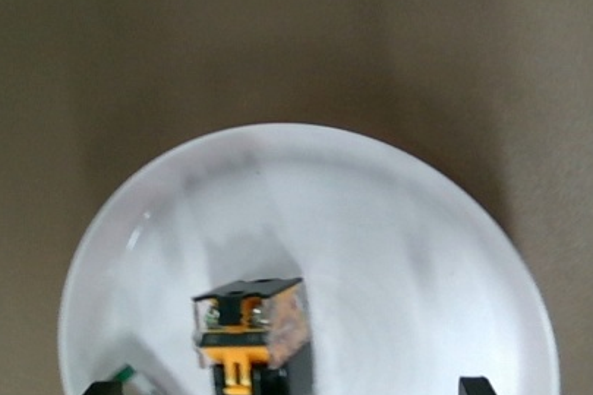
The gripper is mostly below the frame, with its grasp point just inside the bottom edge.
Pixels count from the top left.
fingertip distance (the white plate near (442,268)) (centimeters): 7
